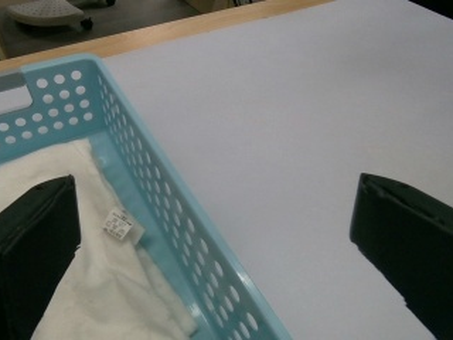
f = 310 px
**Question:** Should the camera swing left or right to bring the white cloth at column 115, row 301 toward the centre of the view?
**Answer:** Left.

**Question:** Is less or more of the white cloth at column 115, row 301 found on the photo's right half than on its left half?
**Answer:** Less.

